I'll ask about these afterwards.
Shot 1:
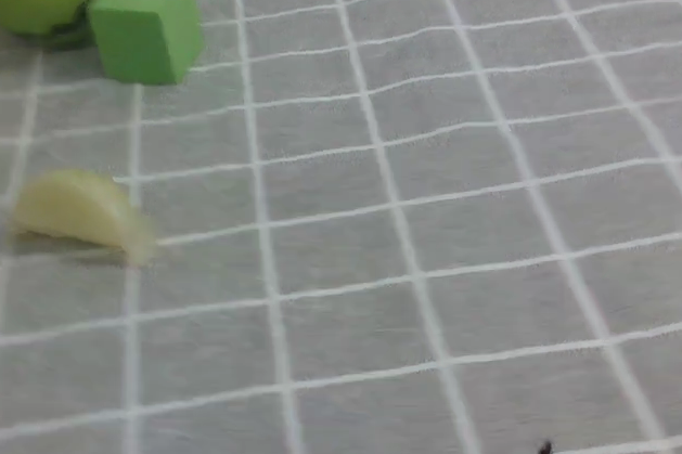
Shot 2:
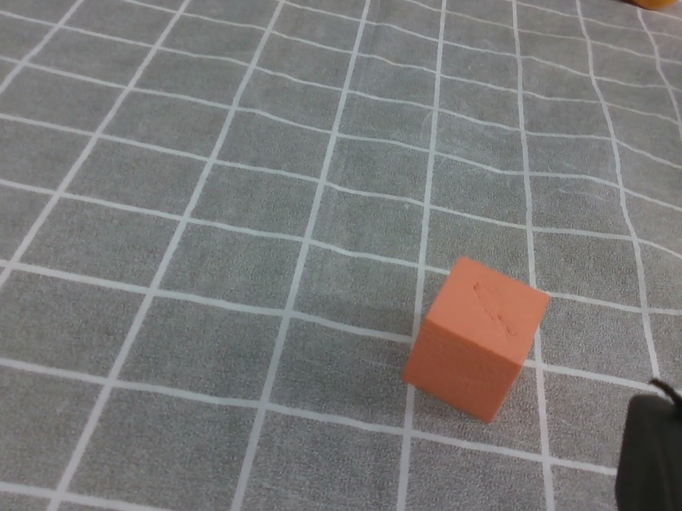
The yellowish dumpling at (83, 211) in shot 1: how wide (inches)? 1.0
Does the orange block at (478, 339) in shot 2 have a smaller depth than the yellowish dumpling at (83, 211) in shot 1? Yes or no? yes
